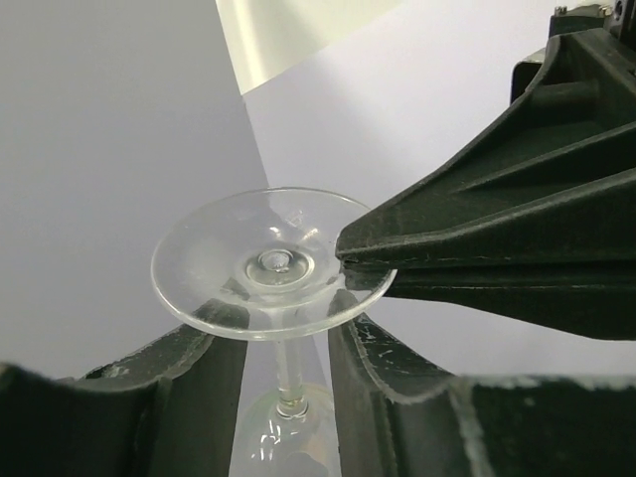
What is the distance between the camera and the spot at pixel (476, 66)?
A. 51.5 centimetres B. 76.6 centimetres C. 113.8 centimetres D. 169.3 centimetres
A
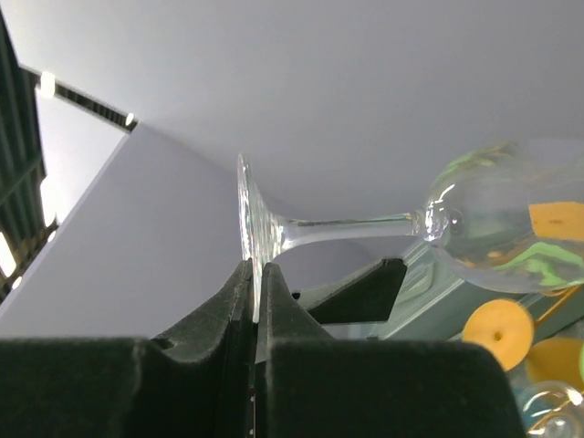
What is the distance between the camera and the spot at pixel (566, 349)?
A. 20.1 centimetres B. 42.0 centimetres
B
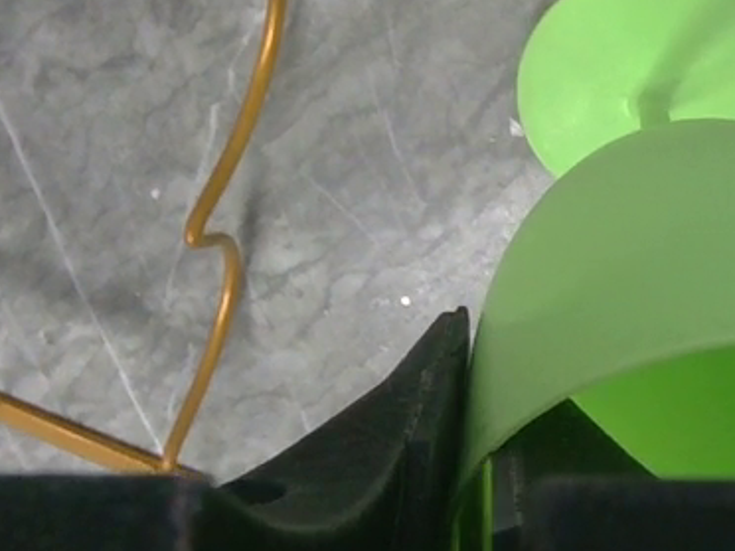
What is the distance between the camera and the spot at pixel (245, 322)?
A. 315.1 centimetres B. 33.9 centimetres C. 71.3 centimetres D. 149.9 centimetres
B
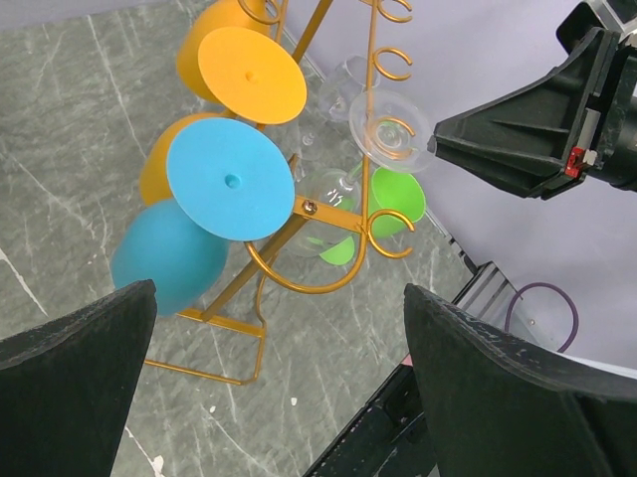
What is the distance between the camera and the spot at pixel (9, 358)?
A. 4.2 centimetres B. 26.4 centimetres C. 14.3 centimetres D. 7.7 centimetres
D
